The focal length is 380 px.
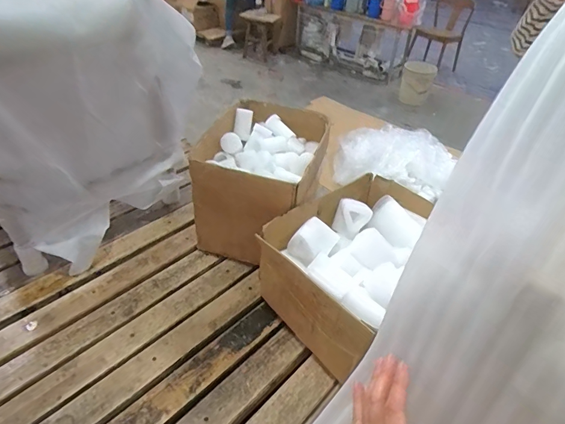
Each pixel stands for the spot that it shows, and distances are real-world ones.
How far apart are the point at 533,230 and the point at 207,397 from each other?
0.807 meters

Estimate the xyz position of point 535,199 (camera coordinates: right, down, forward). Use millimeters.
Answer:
(201, -10, 305)

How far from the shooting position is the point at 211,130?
111.9 centimetres

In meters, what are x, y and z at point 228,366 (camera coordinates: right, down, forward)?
(-0.133, 0.380, 0.948)

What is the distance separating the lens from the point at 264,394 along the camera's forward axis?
3.030ft

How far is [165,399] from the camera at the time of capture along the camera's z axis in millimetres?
878

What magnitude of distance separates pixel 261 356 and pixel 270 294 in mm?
161

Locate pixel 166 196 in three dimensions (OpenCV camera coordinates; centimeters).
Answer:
(-41.1, -5.6, 136.2)

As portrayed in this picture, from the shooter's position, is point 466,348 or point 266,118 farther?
point 266,118

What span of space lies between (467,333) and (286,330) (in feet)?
2.417

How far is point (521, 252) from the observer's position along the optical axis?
12.21 inches

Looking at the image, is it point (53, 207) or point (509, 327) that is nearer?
point (509, 327)

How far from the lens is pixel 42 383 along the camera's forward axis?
2.905ft

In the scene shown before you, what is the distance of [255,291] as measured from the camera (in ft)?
3.741

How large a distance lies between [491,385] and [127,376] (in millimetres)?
832

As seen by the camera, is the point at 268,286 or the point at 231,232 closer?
the point at 268,286

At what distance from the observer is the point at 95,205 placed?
3.814ft

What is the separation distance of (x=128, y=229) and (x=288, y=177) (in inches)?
24.49

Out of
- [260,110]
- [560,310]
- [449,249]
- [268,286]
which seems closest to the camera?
[560,310]

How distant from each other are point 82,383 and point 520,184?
0.974m

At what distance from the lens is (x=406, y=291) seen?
40.5 centimetres

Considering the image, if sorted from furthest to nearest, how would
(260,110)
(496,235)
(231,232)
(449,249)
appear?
(260,110), (231,232), (449,249), (496,235)

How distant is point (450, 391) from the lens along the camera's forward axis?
367 millimetres
